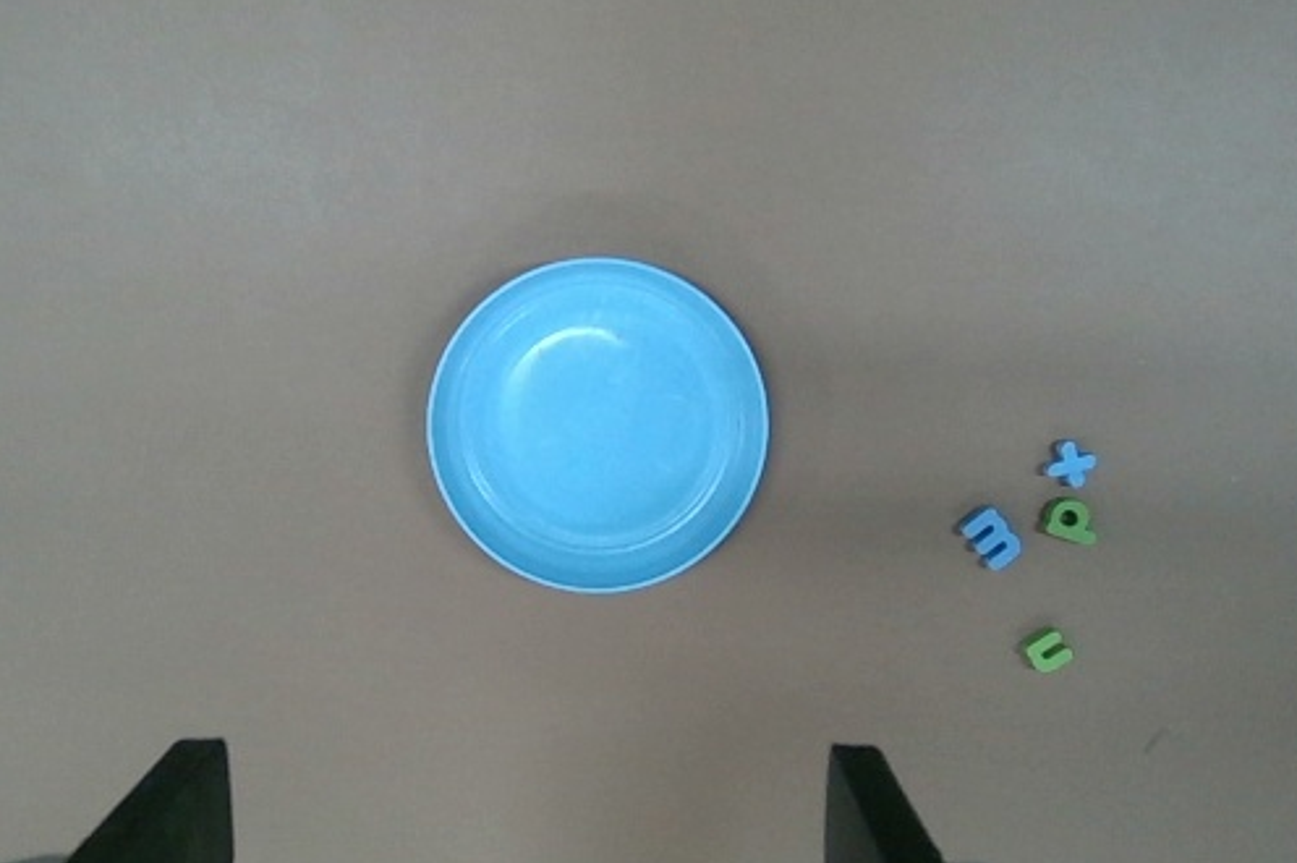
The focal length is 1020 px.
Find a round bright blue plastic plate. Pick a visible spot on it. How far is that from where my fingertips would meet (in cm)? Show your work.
Where the fingertips would meet: pixel (527, 802), depth ≈ 16.4 cm
Round bright blue plastic plate: pixel (597, 414), depth ≈ 61.4 cm
Forward = object depth - fingertip depth = 61.4 - 16.4 = 45.0 cm
Right of the fingertips ≈ 1.4 cm
Down from the fingertips ≈ -6.5 cm
Total distance = sqrt(forward^2 + right^2 + down^2) = sqrt(45.0^2 + 1.4^2 + (-6.5)^2) = 45.5 cm
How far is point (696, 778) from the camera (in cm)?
66.0
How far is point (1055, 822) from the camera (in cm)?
66.6
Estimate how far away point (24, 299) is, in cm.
60.6
